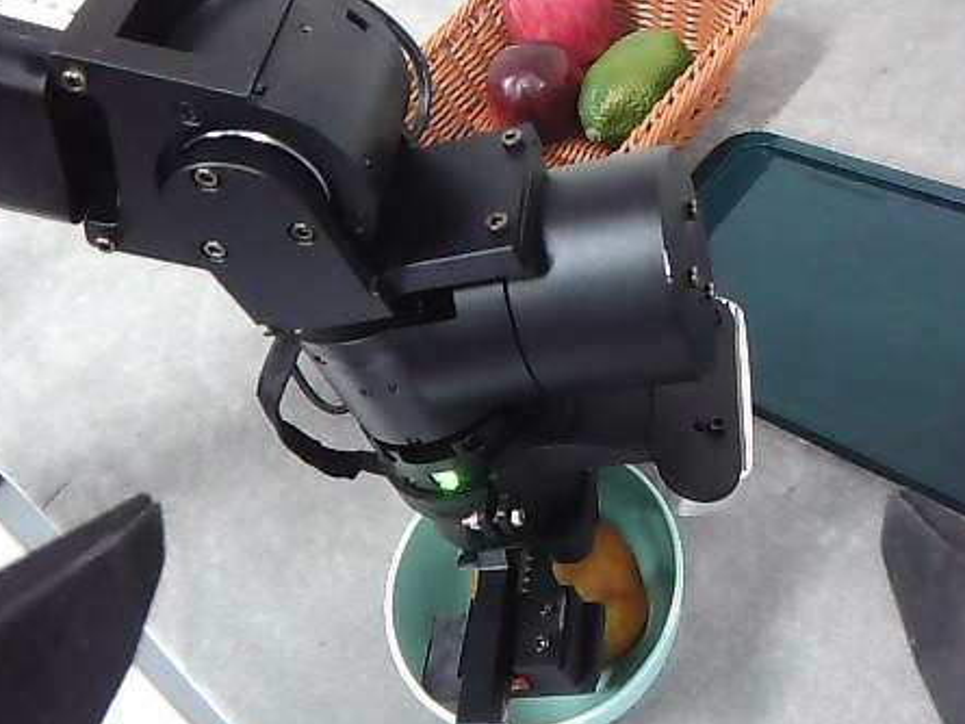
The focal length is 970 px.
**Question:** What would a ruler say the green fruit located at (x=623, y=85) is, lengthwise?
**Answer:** 7.7 centimetres.

